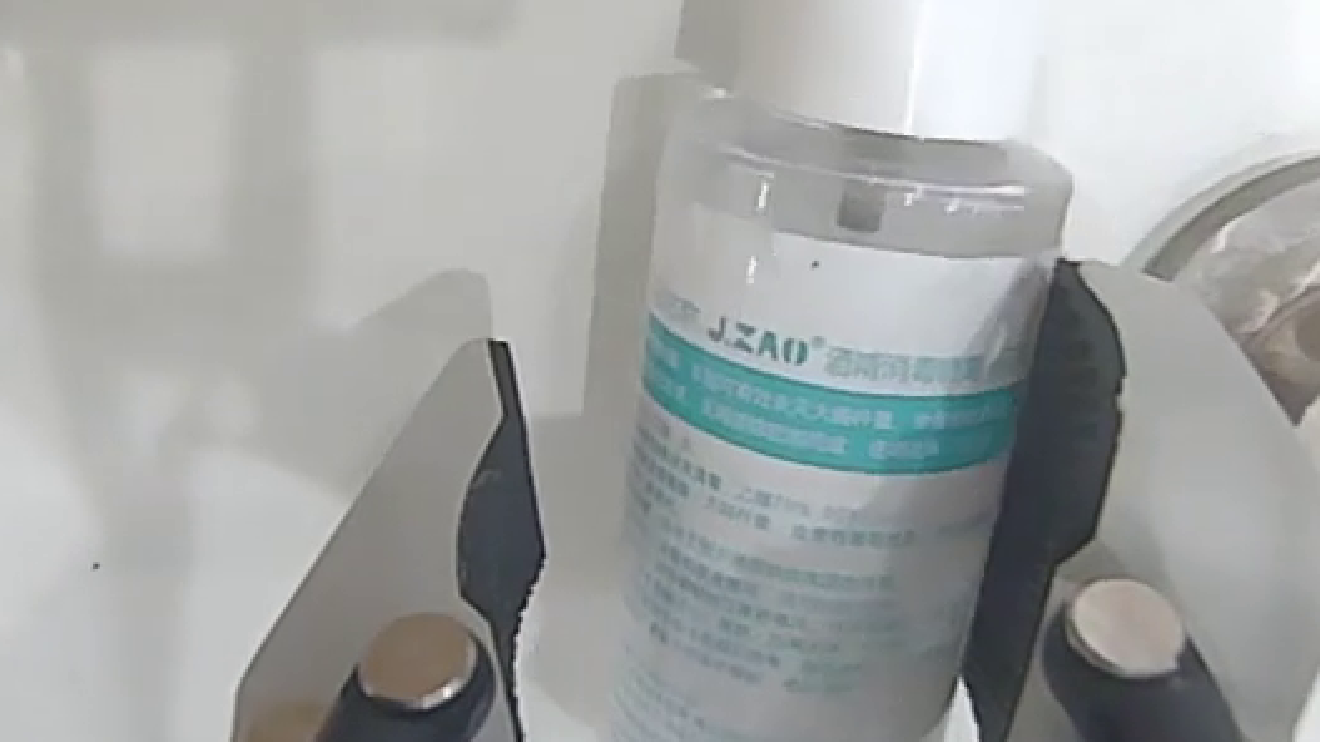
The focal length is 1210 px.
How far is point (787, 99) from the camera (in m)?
0.10
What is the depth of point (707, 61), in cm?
13.3
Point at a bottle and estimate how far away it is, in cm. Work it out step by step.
Position in the image: (852, 219)
Endpoints: (654, 244), (1033, 332)
Span in pixels = sqrt((1033 - 654)**2 + (332 - 244)**2) = 389 px
True span ~ 3.6 cm
Distance = focal length * true span / span in pixels = 1210 * 3.6 / 389 = 11.2 cm
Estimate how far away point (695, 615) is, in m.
0.11
